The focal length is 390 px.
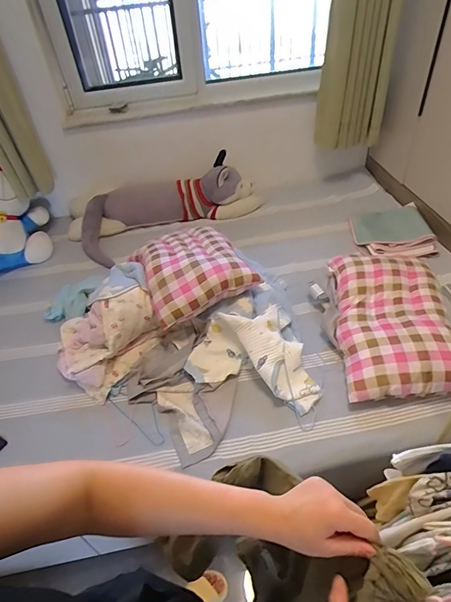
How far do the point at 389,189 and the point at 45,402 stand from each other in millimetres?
1858

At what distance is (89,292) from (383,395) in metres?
1.07

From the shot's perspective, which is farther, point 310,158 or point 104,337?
point 310,158

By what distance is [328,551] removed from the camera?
416 mm

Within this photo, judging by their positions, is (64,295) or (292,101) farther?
(292,101)

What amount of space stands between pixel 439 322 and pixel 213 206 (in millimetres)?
1126

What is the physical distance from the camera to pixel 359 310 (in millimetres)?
1281

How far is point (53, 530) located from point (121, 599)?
15.9 cm

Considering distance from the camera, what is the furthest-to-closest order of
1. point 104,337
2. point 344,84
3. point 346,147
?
1. point 346,147
2. point 344,84
3. point 104,337

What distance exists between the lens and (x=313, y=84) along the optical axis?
185.3cm

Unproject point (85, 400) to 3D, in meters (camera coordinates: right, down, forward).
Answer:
(-0.440, 0.313, 1.215)

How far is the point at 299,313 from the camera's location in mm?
1452

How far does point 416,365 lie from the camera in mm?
1078

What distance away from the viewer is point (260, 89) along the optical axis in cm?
186.8

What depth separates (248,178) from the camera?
6.155 feet

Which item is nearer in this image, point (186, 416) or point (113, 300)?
point (186, 416)

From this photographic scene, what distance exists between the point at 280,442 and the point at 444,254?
3.379 feet

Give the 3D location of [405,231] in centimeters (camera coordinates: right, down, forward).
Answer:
(80.4, -31.2, 171.8)

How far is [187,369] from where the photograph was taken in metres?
1.22

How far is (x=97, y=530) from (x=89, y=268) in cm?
142.6

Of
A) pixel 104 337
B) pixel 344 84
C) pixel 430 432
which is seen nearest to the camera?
pixel 430 432

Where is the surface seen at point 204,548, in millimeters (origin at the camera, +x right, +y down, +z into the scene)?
(-39, 461, 717)

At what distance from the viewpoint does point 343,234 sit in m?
1.70
